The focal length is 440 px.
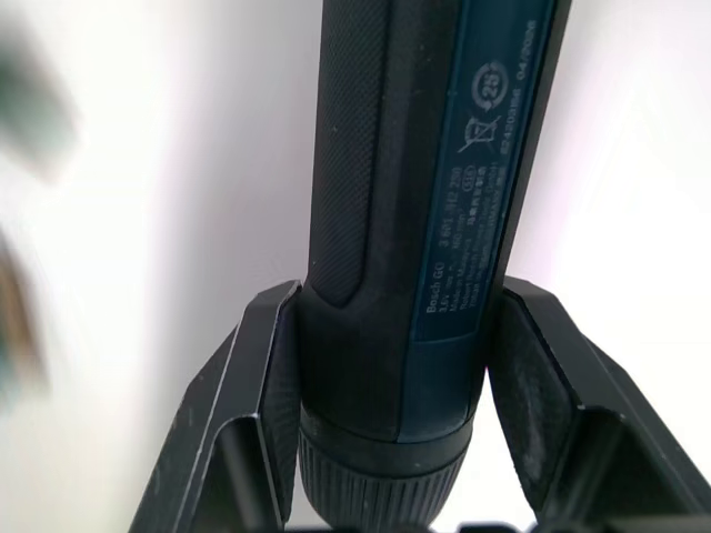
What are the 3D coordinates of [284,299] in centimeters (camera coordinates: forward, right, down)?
(8.0, -1.3, 0.7)

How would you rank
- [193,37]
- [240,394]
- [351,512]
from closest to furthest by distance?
[240,394] → [351,512] → [193,37]

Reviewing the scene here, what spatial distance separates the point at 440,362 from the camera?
0.07m

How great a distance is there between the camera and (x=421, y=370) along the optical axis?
0.07 meters

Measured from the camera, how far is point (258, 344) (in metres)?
0.07

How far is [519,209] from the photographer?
6.9 cm

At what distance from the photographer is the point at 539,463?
67mm

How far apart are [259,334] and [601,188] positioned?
110 millimetres

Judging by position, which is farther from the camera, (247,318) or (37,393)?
(37,393)

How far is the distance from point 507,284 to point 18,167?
180 millimetres

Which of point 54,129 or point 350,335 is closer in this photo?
point 350,335

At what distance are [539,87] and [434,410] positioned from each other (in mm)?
56

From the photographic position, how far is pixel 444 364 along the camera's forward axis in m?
0.07

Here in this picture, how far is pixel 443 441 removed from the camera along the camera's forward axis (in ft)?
0.27

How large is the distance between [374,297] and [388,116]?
2.7cm

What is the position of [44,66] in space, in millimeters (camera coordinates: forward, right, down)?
(152, -112, -70)

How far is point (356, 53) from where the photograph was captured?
0.201 ft

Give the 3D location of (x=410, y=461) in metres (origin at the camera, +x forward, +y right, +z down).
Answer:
(0.081, 0.010, 0.037)

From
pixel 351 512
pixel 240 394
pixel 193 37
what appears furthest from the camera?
pixel 193 37

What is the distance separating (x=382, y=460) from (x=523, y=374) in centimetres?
3.1

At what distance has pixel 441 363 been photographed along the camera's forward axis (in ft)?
0.24

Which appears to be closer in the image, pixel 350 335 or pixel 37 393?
pixel 350 335

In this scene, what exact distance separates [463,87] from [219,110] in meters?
0.11
